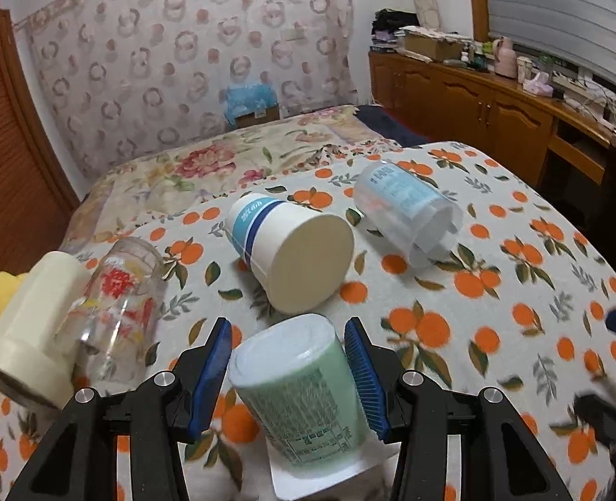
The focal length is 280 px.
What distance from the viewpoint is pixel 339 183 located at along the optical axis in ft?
1.02

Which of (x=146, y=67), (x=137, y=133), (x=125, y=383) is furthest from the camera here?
(x=137, y=133)

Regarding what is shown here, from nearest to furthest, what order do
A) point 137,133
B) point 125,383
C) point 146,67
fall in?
point 125,383
point 146,67
point 137,133

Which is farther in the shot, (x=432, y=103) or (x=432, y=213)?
(x=432, y=103)

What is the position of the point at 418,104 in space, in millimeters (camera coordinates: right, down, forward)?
(733, -950, 1569)

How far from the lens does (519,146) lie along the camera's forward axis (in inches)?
37.93

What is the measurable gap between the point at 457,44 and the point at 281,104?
4.307ft

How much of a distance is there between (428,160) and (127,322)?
37.0cm

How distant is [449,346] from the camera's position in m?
0.16

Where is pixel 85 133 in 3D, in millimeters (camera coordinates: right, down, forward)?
(-1599, -871, 1448)

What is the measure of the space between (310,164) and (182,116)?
4.528 ft

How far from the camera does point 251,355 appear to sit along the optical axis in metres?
0.10

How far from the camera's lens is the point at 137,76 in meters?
1.39

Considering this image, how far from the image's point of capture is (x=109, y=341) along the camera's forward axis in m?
0.14

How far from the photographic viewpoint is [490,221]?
0.793ft

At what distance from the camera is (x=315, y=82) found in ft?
5.95

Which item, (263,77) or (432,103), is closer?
(432,103)

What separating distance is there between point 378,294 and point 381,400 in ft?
0.44

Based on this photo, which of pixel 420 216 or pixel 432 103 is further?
pixel 432 103

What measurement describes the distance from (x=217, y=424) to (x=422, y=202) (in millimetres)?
197

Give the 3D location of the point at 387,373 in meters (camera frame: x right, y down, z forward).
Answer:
(0.026, 0.039, 0.082)

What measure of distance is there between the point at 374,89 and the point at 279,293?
2318 millimetres

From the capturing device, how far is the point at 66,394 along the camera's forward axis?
127mm
